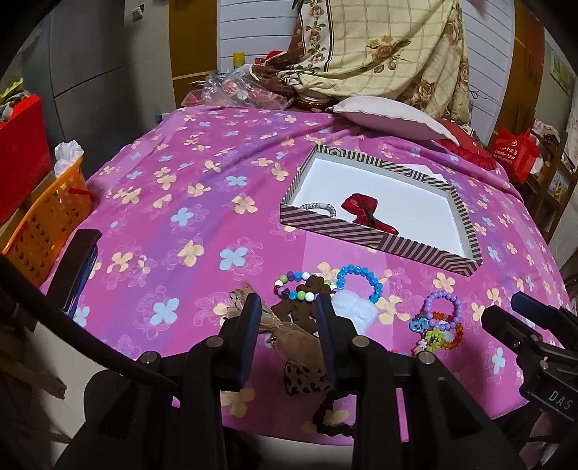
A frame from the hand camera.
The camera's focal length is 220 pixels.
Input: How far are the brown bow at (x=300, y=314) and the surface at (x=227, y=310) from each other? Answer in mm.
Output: ~84 mm
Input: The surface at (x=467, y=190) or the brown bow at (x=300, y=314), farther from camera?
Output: It's the surface at (x=467, y=190).
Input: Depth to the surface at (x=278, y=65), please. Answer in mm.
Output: Roughly 829 mm.
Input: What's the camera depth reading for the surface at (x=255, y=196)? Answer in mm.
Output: Roughly 367 mm from the viewpoint.
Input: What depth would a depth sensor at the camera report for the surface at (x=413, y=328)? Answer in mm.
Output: Estimated at 221 mm.
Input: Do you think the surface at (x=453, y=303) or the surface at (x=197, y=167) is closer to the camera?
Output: The surface at (x=453, y=303) is closer to the camera.
